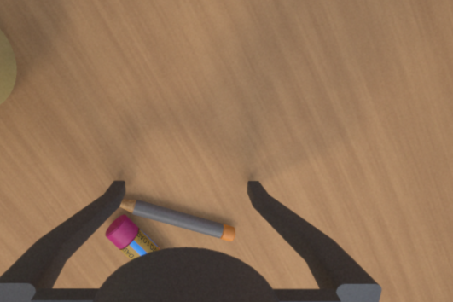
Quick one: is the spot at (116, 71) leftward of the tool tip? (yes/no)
Yes
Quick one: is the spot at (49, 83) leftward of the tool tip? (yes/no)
Yes
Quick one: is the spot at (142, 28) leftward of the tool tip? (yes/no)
Yes
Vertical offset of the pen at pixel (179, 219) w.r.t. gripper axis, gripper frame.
Approximately 0.8in down.
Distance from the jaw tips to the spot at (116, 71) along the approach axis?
Close to 0.2in.
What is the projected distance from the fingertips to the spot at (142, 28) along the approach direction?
Around 0.2in to go.
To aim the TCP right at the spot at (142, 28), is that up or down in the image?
Go up.
